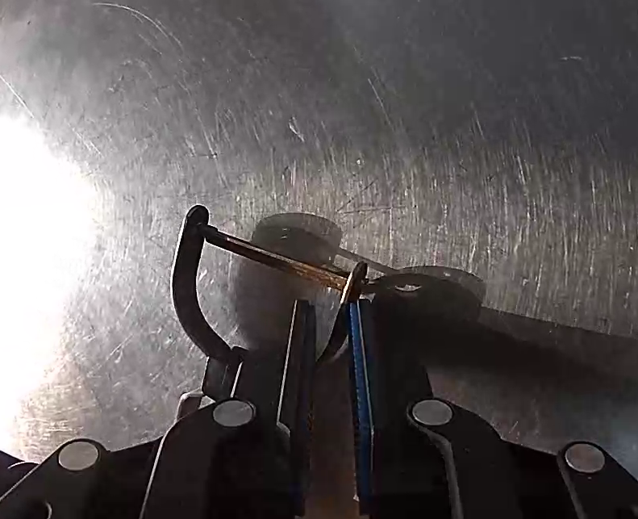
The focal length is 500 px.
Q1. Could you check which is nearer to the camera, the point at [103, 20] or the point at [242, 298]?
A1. The point at [242, 298].

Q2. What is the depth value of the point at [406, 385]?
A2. Around 3.6 in.

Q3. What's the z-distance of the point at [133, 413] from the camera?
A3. Around 6.8 in.

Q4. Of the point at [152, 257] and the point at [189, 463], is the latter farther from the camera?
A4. No.

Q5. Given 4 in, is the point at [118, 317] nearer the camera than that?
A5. No.

